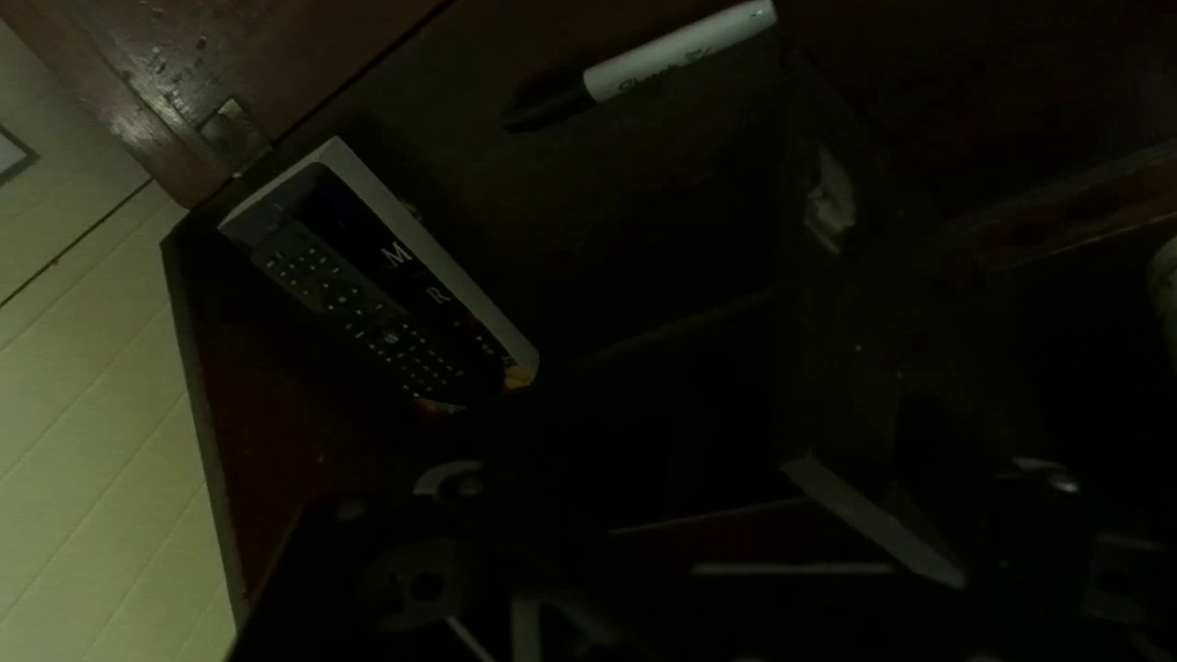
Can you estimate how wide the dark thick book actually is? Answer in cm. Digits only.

8.6

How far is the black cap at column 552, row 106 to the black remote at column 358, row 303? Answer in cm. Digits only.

17.0

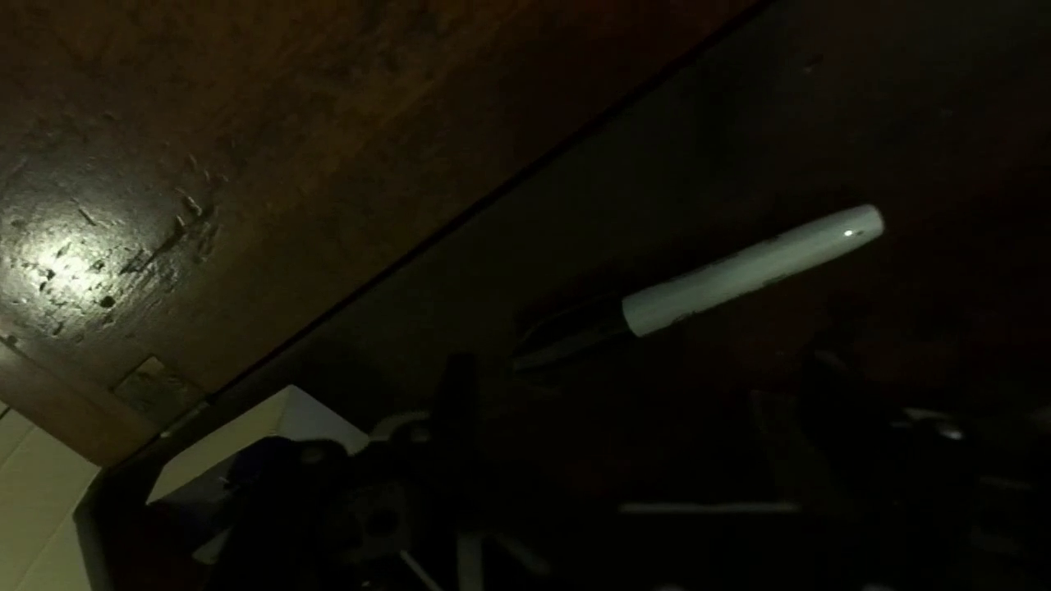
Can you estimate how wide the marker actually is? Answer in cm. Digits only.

1.5

